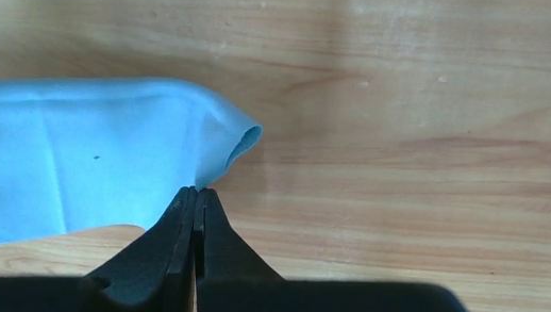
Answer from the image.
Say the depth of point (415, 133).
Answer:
16.7 cm.
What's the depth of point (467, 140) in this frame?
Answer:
16.6 cm.
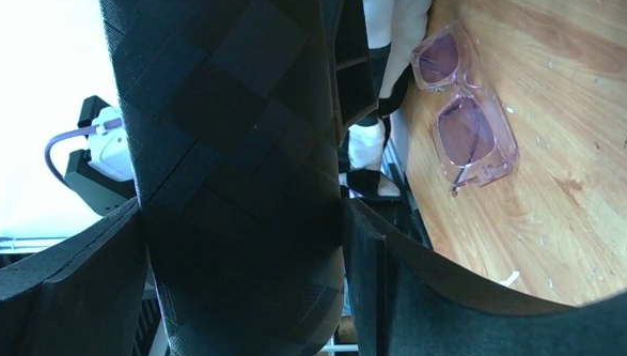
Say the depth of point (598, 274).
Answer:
21.1 cm.
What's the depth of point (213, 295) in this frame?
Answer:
12.7 cm.
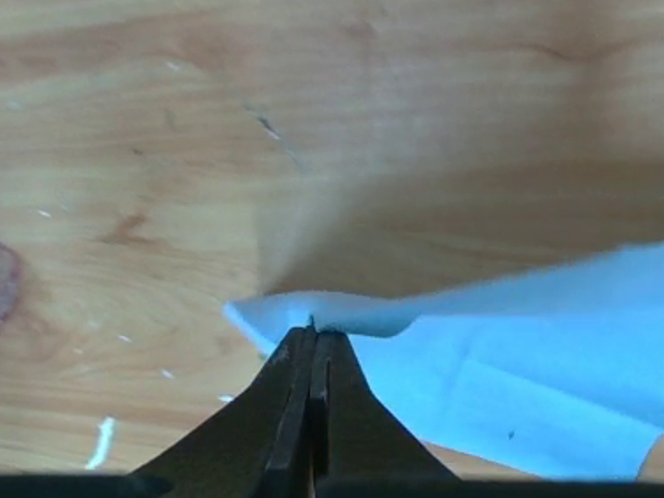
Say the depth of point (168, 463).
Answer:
8.2 cm.
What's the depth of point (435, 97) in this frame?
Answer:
21.2 cm.
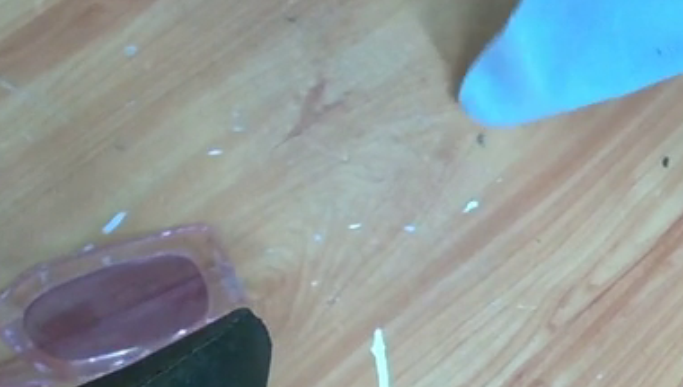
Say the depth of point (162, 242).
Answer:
26.2 cm.
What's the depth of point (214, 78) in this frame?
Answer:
26.7 cm.
